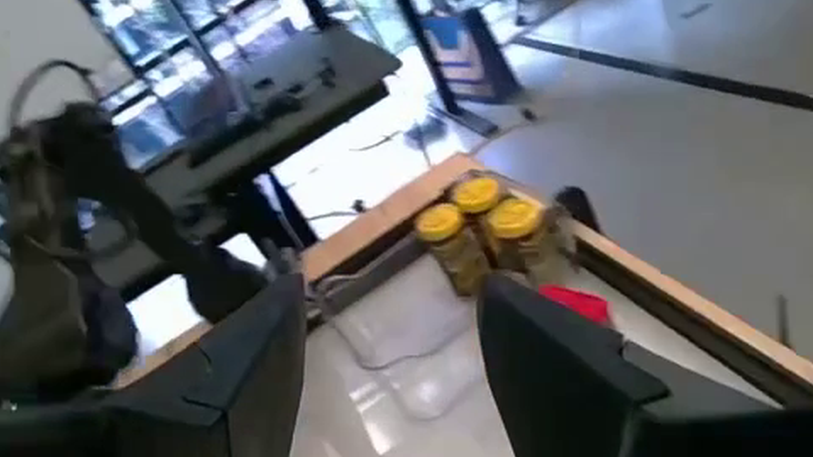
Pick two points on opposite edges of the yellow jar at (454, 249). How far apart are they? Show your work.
Real size ≈ 4.7 cm
Edge pixels: (439, 260), (473, 236)
Apparent size = √((473 − 439)² + (260 − 236)²) = 42 px
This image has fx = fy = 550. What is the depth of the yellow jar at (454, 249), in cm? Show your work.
Depth = focal length × real size / apparent size = 550 × 4.7 / 42 = 61.5 cm
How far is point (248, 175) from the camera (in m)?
1.002
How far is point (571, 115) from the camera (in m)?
2.408
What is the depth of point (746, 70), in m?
2.089
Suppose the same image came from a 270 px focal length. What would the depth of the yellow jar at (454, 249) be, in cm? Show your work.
Depth = focal length × real size / apparent size = 270 × 4.7 / 42 = 30.2 cm
